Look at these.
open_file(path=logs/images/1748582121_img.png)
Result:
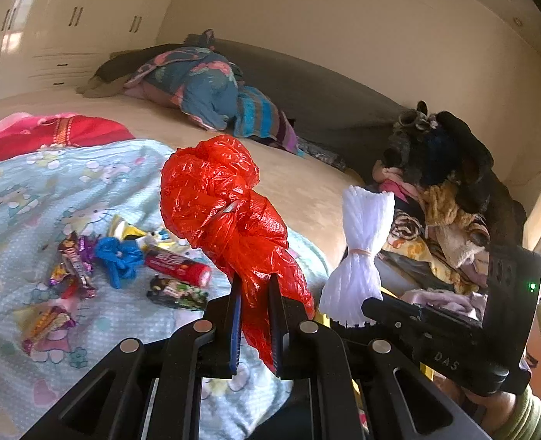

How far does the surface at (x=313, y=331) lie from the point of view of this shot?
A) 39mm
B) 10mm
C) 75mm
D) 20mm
C) 75mm
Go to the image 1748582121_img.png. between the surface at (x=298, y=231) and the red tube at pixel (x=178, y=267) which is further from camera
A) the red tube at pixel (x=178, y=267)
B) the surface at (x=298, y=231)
B) the surface at (x=298, y=231)
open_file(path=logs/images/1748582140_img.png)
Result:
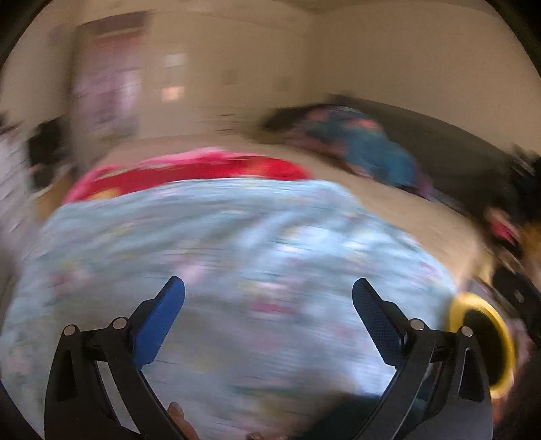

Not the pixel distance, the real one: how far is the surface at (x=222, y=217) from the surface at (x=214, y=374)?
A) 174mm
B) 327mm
B) 327mm
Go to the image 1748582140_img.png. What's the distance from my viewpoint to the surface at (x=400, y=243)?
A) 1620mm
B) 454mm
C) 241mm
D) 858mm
B) 454mm
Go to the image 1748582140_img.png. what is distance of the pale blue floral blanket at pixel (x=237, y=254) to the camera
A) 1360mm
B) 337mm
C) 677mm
B) 337mm
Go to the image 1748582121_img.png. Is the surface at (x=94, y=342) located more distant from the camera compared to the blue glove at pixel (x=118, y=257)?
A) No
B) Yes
A) No
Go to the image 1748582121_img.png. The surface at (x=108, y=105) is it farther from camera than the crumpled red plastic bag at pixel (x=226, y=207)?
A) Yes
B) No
A) Yes
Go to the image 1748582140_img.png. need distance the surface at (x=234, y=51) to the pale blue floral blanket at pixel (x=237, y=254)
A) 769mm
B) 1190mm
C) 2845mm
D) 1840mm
C) 2845mm
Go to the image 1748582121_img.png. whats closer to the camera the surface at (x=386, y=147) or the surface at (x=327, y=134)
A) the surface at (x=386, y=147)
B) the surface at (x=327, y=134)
A) the surface at (x=386, y=147)
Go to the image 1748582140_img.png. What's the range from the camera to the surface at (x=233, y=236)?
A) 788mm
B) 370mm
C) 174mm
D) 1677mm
B) 370mm
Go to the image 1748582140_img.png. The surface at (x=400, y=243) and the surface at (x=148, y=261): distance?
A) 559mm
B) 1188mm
A) 559mm
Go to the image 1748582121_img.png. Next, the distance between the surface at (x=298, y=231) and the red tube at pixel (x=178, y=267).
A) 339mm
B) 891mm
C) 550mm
A) 339mm
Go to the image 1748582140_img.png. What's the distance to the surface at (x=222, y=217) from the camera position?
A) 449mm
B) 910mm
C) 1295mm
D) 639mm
A) 449mm
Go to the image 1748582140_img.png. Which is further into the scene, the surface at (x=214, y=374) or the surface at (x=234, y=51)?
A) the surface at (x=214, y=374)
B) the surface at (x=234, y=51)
B) the surface at (x=234, y=51)
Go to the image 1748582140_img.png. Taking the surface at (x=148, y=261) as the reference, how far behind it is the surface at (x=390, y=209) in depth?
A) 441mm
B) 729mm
A) 441mm
